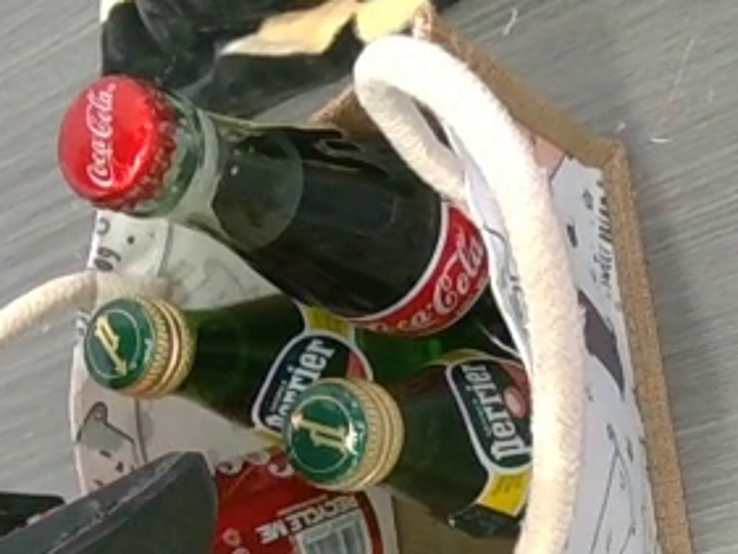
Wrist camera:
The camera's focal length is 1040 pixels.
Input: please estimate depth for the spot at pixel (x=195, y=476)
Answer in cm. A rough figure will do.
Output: Around 15 cm.
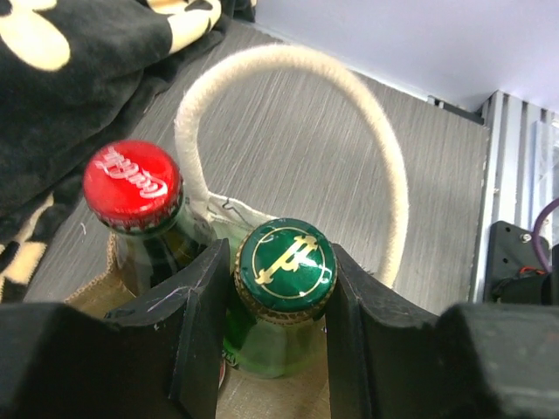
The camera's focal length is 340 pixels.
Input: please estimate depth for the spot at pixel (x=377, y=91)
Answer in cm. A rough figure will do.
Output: Around 45 cm.
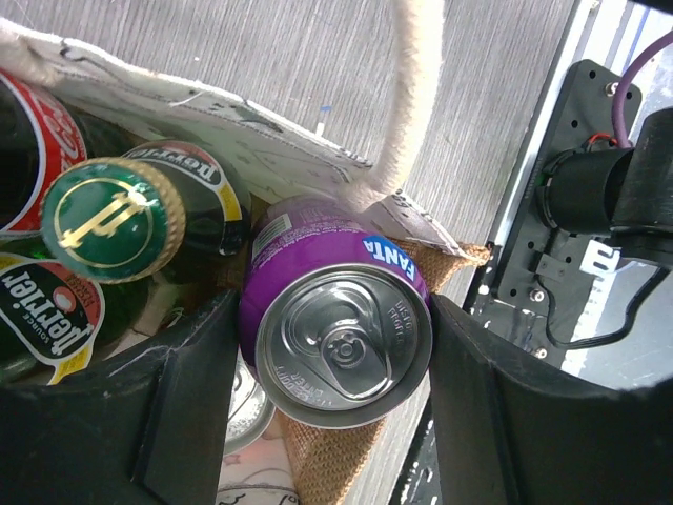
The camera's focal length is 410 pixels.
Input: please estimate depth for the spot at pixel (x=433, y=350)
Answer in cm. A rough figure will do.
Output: Around 13 cm.
